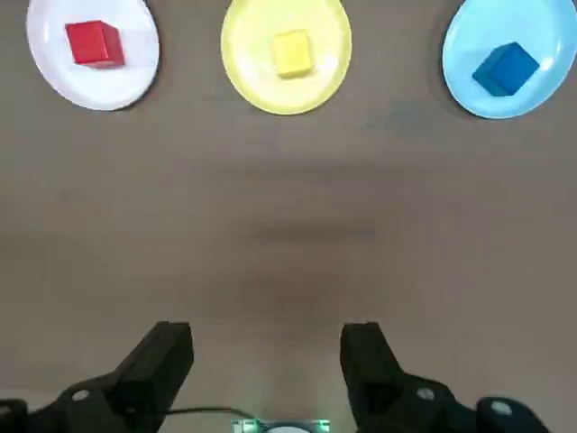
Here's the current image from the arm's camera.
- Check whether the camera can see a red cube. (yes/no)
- Yes
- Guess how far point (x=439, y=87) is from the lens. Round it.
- Around 52 cm
